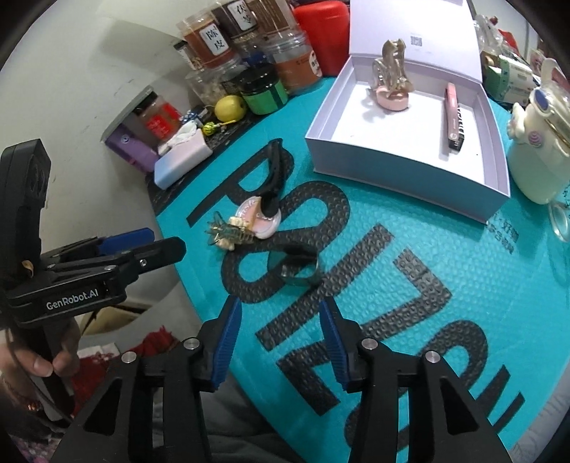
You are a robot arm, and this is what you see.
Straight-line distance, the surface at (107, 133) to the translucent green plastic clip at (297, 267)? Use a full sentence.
The distance of the surface at (107, 133) from the translucent green plastic clip at (297, 267) is about 42.3 cm.
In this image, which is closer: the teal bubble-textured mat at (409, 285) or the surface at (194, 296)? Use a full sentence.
Of the teal bubble-textured mat at (409, 285) and the surface at (194, 296), the lower depth value goes to the teal bubble-textured mat at (409, 285).
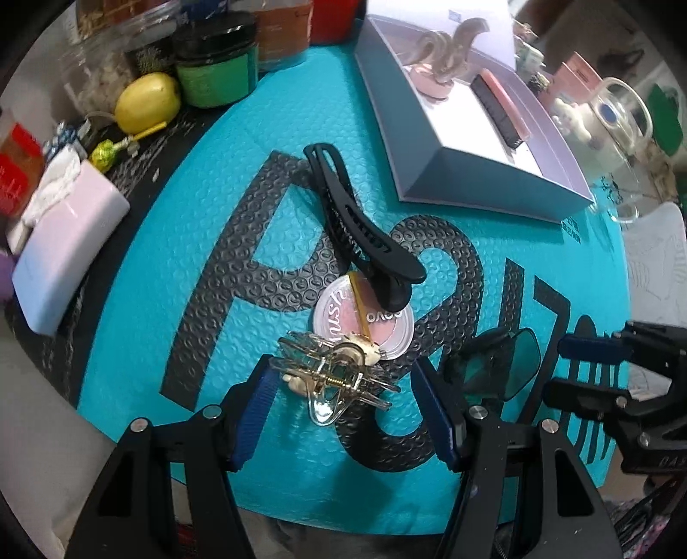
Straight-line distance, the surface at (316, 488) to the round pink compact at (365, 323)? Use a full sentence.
The distance of the surface at (316, 488) from the round pink compact at (365, 323) is about 10.2 cm.
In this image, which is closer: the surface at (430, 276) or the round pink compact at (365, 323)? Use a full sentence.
Of the surface at (430, 276) and the round pink compact at (365, 323), the lower depth value goes to the round pink compact at (365, 323).
